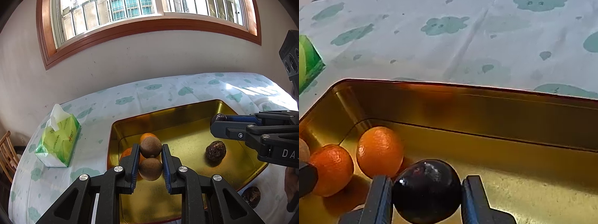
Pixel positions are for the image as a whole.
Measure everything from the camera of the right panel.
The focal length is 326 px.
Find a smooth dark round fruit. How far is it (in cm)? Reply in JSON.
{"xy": [427, 191], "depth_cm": 11.2}
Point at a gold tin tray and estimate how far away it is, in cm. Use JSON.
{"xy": [535, 145], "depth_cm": 21.9}
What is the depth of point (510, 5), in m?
0.390
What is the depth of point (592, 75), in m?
0.255
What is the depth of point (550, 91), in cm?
25.8
